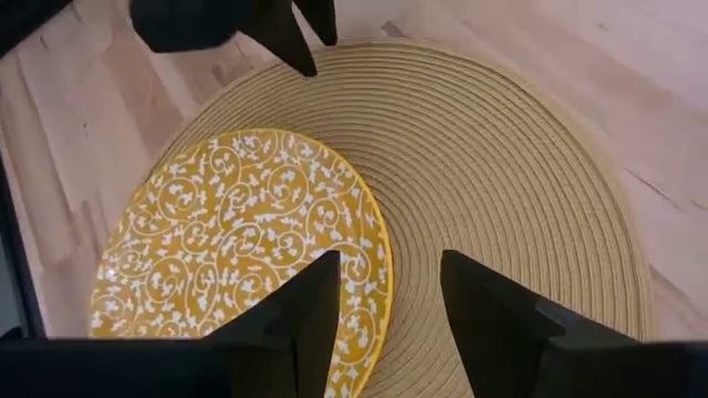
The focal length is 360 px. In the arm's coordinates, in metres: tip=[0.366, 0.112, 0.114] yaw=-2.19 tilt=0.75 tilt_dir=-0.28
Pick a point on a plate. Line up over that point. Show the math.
Plate: pixel (232, 228)
Where the gripper would land: (432, 294)
Offset right in the picture ≈ -0.132 m
Offset up in the picture ≈ 0.046 m
Picture right, in the arm's axes = (cos(yaw), sin(yaw)) = (cos(-2.19), sin(-2.19)) = (-0.580, -0.814)
Picture up, in the arm's axes = (-sin(yaw), cos(yaw)) = (0.814, -0.580)
Move = offset right × picture right + offset up × picture up = -0.132 × (-0.580, -0.814) + 0.046 × (0.814, -0.580) = (0.114, 0.081) m
Goal = tip + move = (0.366, 0.112) + (0.114, 0.081) = (0.480, 0.193) m
Length of the move = √(0.114² + 0.081²) = 0.140 m
Lined up before moving (within 0.02 m)? 0.140 ≥ 0.02, so no
